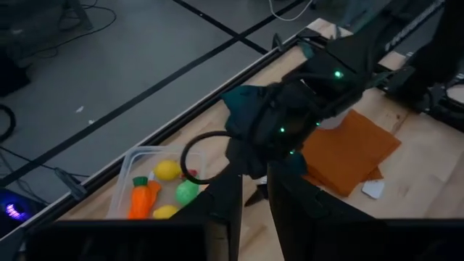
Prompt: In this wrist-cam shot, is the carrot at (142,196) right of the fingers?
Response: No.

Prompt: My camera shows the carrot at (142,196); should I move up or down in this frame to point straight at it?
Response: Nudge it down.

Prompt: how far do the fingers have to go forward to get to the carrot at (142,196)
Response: Still 30.4 cm.

